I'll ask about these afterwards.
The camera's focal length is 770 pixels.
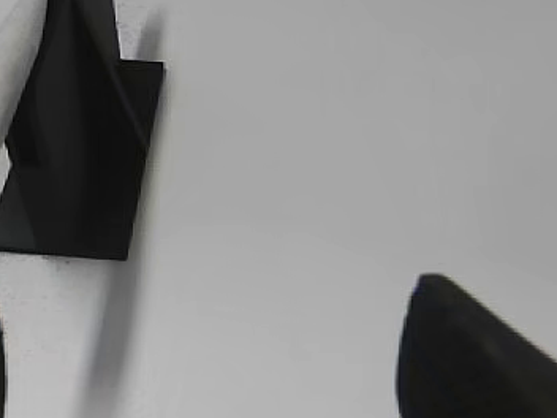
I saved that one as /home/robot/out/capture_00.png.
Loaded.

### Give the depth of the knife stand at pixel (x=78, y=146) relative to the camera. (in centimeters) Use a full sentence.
The scene depth at the knife stand at pixel (x=78, y=146) is 40.5 cm.

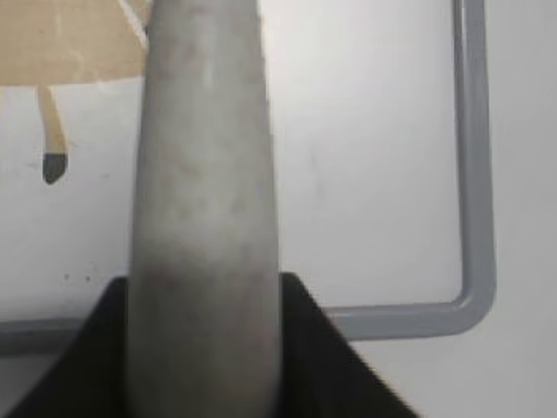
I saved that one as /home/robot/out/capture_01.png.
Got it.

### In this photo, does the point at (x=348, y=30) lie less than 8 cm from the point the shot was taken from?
no

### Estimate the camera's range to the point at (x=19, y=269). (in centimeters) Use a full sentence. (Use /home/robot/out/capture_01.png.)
The camera is separated from the point at (x=19, y=269) by 17.2 cm.

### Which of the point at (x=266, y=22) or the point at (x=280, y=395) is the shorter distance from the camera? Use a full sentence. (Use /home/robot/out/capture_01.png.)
Of the point at (x=280, y=395) and the point at (x=266, y=22), the one nearer the lens is the point at (x=280, y=395).

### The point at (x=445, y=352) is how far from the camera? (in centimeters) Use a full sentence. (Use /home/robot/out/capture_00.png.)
Relative to the camera, the point at (x=445, y=352) sits at a depth of 10.4 cm.

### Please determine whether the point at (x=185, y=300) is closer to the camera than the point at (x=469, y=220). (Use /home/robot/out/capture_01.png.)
yes

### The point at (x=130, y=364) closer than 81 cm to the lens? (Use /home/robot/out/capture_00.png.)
yes

